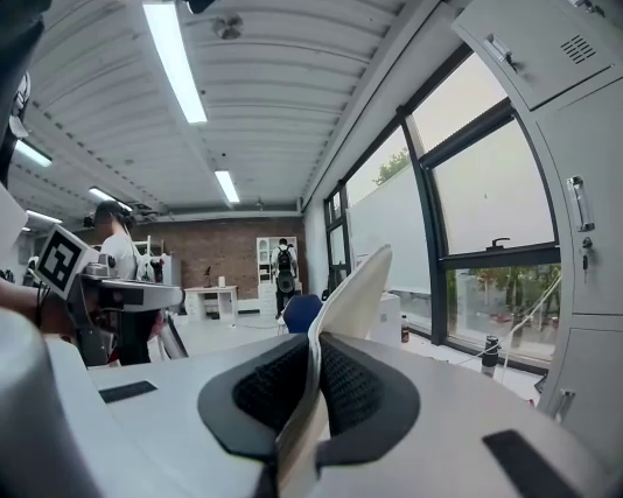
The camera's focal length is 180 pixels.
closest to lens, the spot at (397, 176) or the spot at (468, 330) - the spot at (468, 330)
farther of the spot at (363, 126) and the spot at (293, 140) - the spot at (293, 140)
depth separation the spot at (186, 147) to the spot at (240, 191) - 1.70m
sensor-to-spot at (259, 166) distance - 2.92m
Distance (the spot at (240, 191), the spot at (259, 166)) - 1.12m
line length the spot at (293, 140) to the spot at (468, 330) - 2.98m
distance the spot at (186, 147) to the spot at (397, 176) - 2.92m
